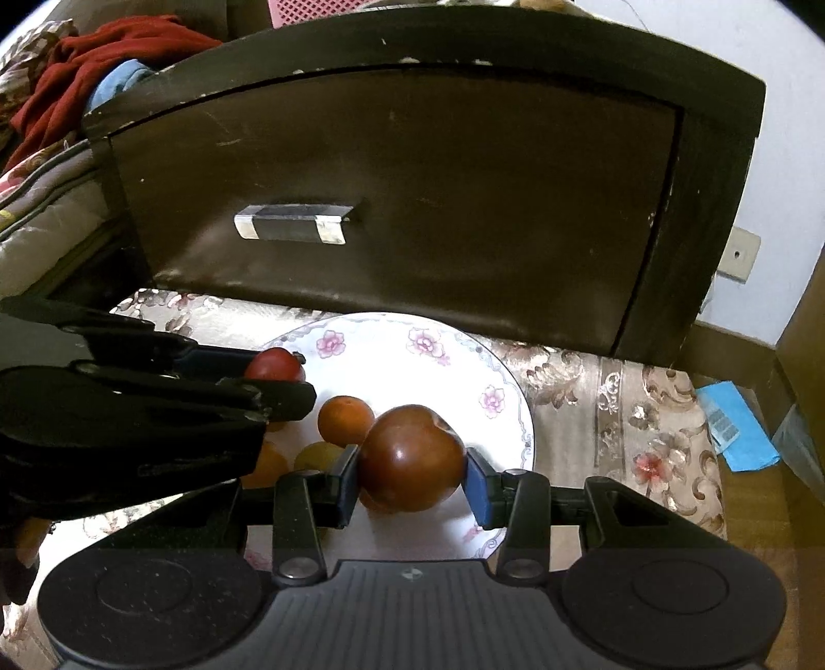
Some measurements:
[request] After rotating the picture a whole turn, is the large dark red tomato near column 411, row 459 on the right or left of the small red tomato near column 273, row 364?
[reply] right
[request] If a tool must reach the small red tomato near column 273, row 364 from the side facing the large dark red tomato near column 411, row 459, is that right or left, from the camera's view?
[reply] right
